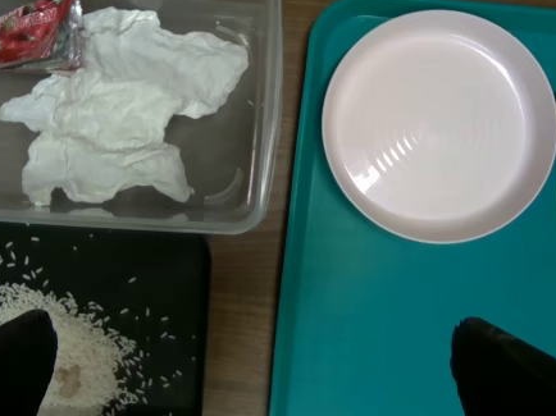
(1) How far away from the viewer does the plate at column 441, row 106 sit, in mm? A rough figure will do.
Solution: 348
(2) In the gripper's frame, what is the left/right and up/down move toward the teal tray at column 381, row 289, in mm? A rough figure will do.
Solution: right by 104, down by 158
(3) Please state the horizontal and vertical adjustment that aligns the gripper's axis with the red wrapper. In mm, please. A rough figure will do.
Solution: left by 175, up by 32
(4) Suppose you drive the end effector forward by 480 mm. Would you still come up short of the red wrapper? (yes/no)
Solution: no
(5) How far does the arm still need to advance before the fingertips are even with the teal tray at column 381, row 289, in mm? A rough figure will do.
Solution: 203
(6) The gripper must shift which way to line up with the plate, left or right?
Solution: right
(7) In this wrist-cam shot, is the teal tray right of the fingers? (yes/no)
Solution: yes
